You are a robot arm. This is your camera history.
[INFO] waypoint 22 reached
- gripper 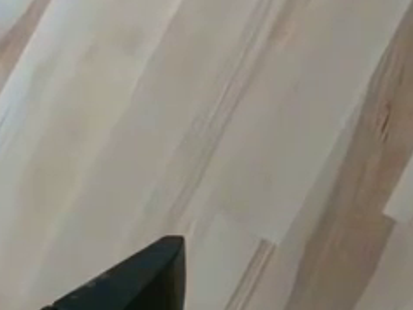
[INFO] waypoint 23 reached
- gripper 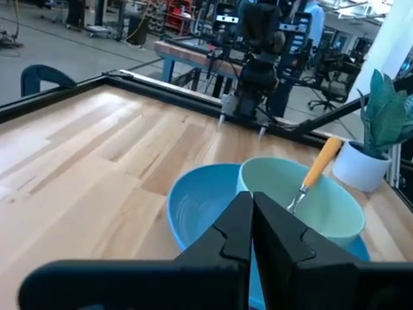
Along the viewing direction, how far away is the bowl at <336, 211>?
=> Around 34.1 cm.
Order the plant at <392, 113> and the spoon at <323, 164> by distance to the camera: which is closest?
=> The spoon.
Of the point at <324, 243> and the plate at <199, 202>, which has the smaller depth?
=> The point at <324, 243>.
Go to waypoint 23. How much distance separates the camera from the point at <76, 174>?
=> Around 37.7 cm.
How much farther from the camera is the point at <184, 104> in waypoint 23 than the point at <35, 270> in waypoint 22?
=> 33.5 cm.
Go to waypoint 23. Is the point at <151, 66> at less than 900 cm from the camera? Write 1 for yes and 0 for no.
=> 1
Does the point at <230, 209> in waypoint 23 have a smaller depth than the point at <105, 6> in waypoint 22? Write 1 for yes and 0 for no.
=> 1
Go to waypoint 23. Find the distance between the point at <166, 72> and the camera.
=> Around 188.4 cm.
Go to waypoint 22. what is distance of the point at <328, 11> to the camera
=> Around 34.9 cm.
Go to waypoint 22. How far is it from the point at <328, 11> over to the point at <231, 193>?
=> Around 13.0 cm.
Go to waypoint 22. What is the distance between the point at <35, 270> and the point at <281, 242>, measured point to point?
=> Around 16.6 cm.
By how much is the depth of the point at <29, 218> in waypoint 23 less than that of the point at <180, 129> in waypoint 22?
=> 7.3 cm.
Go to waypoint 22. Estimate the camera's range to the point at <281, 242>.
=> Around 34.0 cm.
